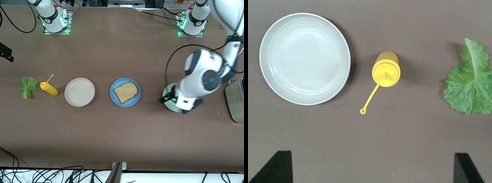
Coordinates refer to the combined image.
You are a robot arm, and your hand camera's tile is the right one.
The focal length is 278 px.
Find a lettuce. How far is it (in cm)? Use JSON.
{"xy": [470, 81], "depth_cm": 57.7}
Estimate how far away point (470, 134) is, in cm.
61.6
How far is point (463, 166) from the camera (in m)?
0.13
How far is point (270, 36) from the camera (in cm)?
58.9
